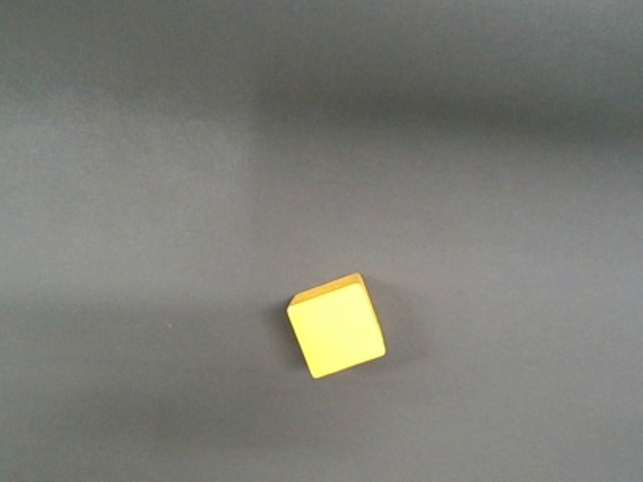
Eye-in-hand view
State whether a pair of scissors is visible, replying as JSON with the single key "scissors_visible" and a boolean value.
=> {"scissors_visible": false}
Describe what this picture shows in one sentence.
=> A single yellow block sits on a plain grey surface with soft shadows across it.
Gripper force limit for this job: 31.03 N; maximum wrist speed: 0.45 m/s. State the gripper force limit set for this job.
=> The gripper force limit is 31.03 N.
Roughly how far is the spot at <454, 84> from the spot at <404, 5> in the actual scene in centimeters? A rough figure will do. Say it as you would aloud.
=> Six centimetres.
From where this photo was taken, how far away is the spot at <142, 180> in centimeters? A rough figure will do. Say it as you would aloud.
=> Forty-three centimetres.
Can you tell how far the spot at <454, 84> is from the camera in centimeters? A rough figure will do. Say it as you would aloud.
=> Forty-two centimetres.
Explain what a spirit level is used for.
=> A spirit level is used to check whether a surface is perfectly horizontal or vertical.
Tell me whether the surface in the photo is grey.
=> Yes, it's grey.
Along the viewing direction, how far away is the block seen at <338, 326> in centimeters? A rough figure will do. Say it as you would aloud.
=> Thirty-eight centimetres.
